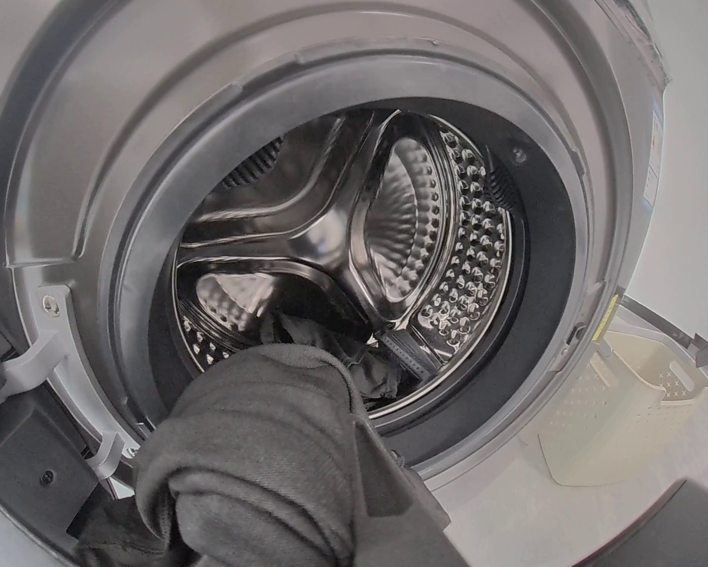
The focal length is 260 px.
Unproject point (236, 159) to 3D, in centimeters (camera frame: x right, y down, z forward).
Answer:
(-3.6, -4.0, 7.1)

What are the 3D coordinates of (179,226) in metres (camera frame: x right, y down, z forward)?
(-0.058, -0.019, 0.073)

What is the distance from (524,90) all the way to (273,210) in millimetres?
327

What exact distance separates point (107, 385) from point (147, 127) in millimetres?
116

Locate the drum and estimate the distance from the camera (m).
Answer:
(407, 231), 0.447 m

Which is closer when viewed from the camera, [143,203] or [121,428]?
[143,203]

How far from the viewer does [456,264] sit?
1.502ft

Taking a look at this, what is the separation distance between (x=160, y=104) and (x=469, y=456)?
0.375 meters

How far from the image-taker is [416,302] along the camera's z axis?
1.644ft

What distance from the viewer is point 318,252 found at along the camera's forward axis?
1.267 feet

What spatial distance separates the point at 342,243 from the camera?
15.41 inches

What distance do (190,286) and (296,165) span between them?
0.251m

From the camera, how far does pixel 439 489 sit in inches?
10.69

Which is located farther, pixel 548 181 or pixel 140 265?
pixel 548 181

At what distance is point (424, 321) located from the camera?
48.7cm

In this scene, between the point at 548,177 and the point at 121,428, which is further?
the point at 548,177

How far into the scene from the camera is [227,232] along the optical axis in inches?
13.67

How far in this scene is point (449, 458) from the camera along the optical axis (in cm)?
23.3
